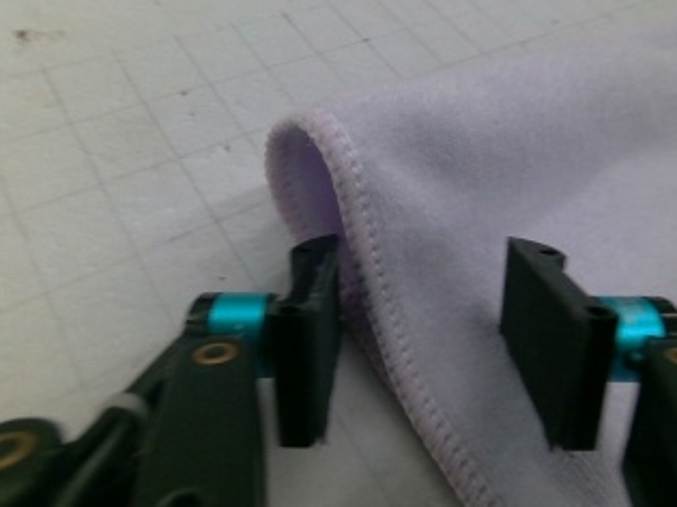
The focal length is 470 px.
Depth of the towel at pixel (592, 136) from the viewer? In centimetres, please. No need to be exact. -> 14
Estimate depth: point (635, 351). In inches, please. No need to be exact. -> 3
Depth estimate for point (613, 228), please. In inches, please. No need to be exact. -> 5
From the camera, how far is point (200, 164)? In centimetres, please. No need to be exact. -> 13
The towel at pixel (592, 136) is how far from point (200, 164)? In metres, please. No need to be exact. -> 0.12
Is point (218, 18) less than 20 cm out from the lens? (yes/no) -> yes
